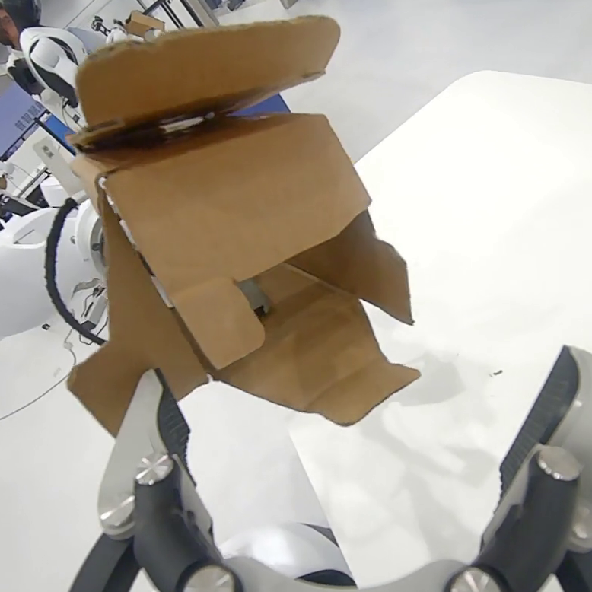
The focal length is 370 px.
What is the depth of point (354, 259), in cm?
17.4
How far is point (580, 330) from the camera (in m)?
0.326
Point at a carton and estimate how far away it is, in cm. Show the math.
Pixel: (221, 202)
Edges: (207, 28), (244, 390)
Size in pixels = √((244 - 207)² + (390 - 28)²) = 364 px
Actual size ≈ 12.4 cm
Distance from the camera = focal length × actual size / size in pixels = 370 × 12.4 / 364 = 12.6 cm
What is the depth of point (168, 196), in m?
0.110
